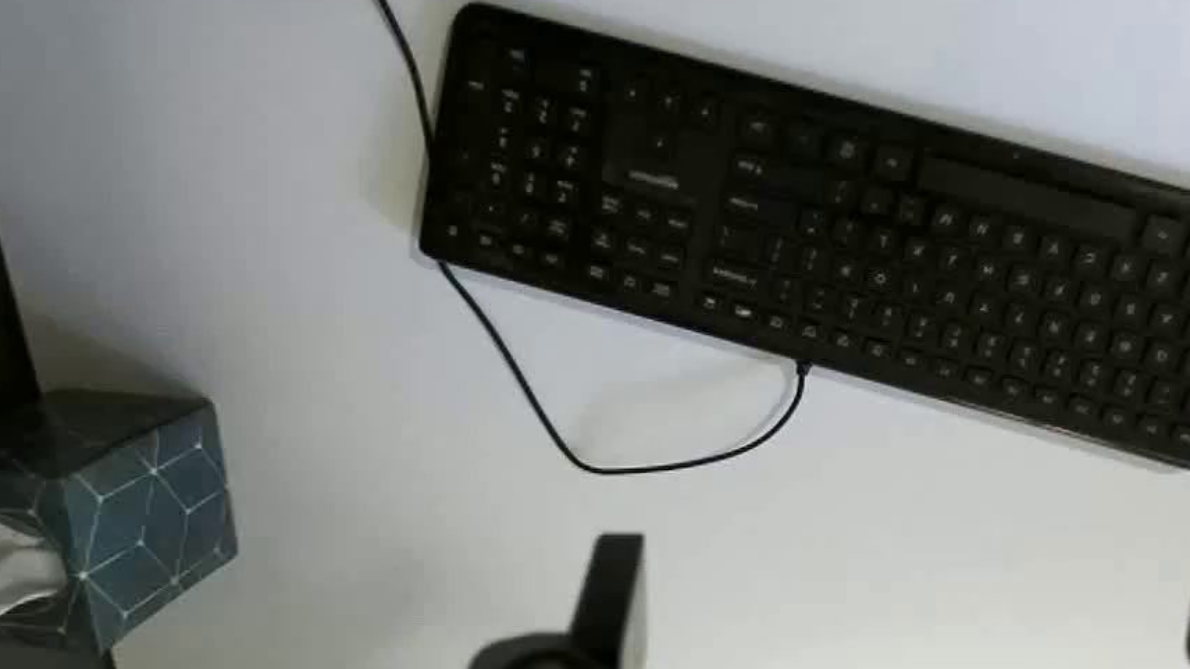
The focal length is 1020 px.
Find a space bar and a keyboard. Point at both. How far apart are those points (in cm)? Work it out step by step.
Space bar: pixel (957, 178), depth ≈ 52.0 cm
Keyboard: pixel (1050, 289), depth ≈ 53.1 cm
Offset in the image plane ≈ 7.5 cm
Depth offset = 53.1 − 52.0 = 1.1 cm
Straight-line distance = √(offset in the image plane² + depth offset²) = √(7.5² + 1.1²) = 7.6 cm
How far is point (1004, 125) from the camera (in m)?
0.52
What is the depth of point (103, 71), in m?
0.59
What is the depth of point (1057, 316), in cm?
53.5
